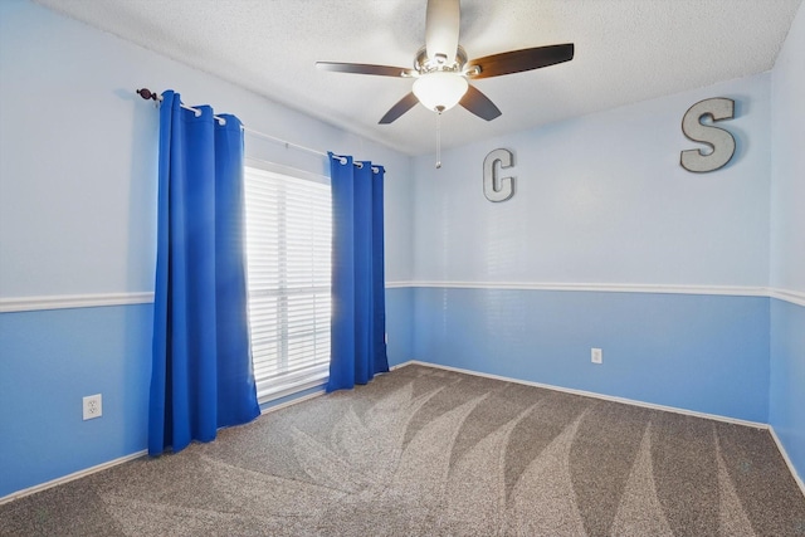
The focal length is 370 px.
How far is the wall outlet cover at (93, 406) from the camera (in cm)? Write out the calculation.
Endpoints: (92, 394), (92, 419)
Physical size ≈ 12.6 cm
Size in pixels = 419 - 394 = 25 px
Depth = focal length * physical size / size in pixels = 370 * 12.6 / 25 = 186.5 cm
